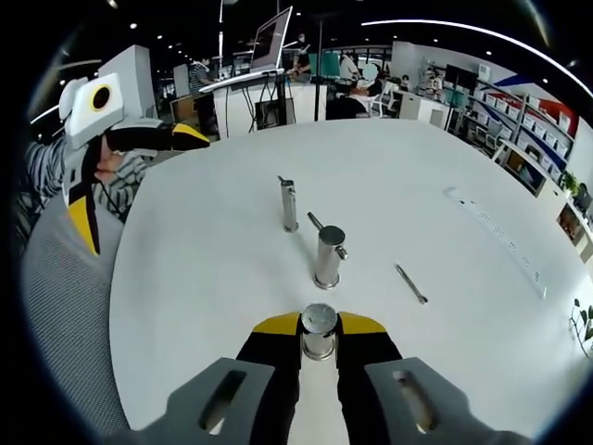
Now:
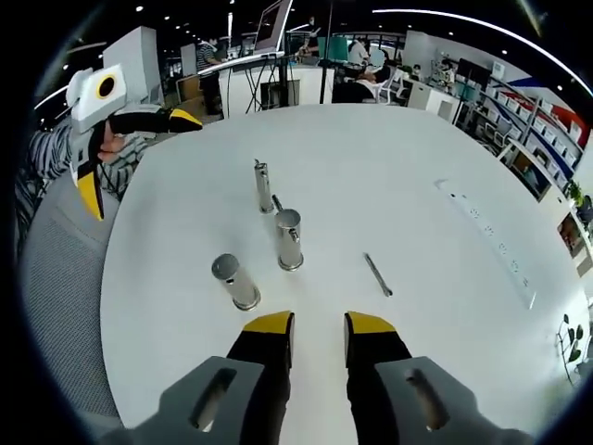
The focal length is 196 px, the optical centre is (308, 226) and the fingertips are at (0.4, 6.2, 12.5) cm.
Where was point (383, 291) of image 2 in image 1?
[418, 299]
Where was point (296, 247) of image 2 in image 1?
[337, 265]
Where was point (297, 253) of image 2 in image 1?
[335, 271]
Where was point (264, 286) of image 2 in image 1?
[301, 305]
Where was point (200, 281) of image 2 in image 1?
[221, 297]
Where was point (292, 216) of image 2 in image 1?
[337, 233]
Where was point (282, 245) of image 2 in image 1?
[320, 263]
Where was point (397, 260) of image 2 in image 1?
[425, 269]
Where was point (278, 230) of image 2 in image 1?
[322, 248]
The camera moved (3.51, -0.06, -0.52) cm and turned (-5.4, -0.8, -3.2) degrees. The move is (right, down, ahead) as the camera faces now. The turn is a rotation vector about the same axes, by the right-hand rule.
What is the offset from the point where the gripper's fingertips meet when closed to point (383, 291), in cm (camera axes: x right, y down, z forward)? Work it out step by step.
In image 1: (418, 299)
Lens distortion: too large to triangulate
Depth ≈ 17.8 cm
Right of the camera ≈ 7.5 cm
Down from the camera ≈ 6.5 cm
From the fingertips = (right, down, depth) - fingertips = (7.5, 6.5, 17.8) - (0.4, 6.2, 12.5) = (7.1, 0.3, 5.3) cm
Would the fingertips close on that exact spot? no
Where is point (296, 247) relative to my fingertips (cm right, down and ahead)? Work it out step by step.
In image 1: (337, 265)
Lens distortion: small
Without the rotation = (337, 265) rotated by (5.4, 0.8, 3.2) degrees = (338, 248)
Disparity in x = 338 - 296 = 42 px
Pixels from centre = 338 - 308 = 30 px
Depth = (focal length · move right - pixels from centre · move ahead) / disparity = (196 · 3.51 - 30 · (-0.52)) / 42 = (687.96 - (-15.6)) / 42 = 703.56 / 42 = 16.8 cm
Right of the camera = (x - centre x) · depth / focal length = (296 - 308) · 16.8 / 196 = -1.0 cm
Down from the camera = (y - centre y) · depth / focal length = (247 - 226) · 16.8 / 196 = 1.8 cm
From the fingertips = (right, down, depth) - fingertips = (-1.0, 1.8, 16.8) - (0.4, 6.2, 12.5) = (-1.4, -4.4, 4.3) cm
Would the fingertips close on that exact spot? no
